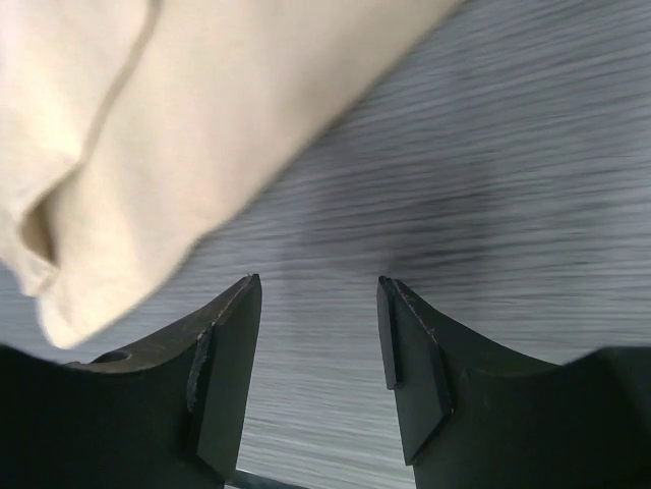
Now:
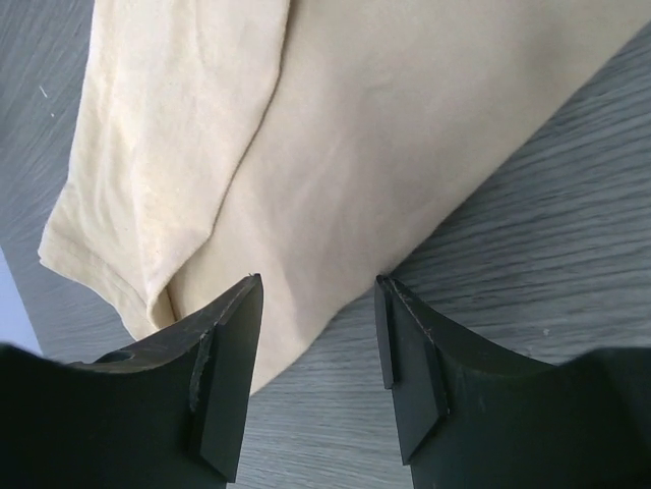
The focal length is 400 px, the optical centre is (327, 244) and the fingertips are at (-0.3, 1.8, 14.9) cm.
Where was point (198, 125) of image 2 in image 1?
[72, 47]
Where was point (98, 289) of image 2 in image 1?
out of view
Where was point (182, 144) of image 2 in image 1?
[54, 64]
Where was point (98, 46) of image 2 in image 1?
out of view
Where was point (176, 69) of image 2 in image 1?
out of view
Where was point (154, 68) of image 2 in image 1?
out of view
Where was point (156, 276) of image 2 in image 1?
[23, 195]
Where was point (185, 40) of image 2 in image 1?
out of view
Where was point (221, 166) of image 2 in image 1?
[94, 93]
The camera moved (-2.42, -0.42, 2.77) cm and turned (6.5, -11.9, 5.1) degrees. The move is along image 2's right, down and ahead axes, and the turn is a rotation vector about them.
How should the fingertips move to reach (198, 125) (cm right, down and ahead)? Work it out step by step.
Same point in image 1: (72, 47)
Lens distortion: small, but there's too little parallax to triangulate reliably
Depth: about 18.5 cm
Right of the camera = (x - centre x) * depth / focal length = (198 - 327) * 18.5 / 400 = -6.0 cm
Down from the camera = (y - centre y) * depth / focal length = (125 - 244) * 18.5 / 400 = -5.5 cm
Offset = (right, down, depth) - fingertips = (-6.0, -5.5, 18.5) - (-0.3, 1.8, 14.9) = (-5.7, -7.3, 3.6) cm
Is that point where the fingertips would close? no
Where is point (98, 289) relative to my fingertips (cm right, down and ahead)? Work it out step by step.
Same point in image 1: out of view, so can't triangulate
Depth: about 26.3 cm
Right of the camera = (x - centre x) * depth / focal length = (98 - 327) * 26.3 / 400 = -15.1 cm
Down from the camera = (y - centre y) * depth / focal length = (289 - 244) * 26.3 / 400 = 3.0 cm
Offset = (right, down, depth) - fingertips = (-15.1, 3.0, 26.3) - (-0.3, 1.8, 14.9) = (-14.8, 1.2, 11.4) cm
Is that point where the fingertips would close? no
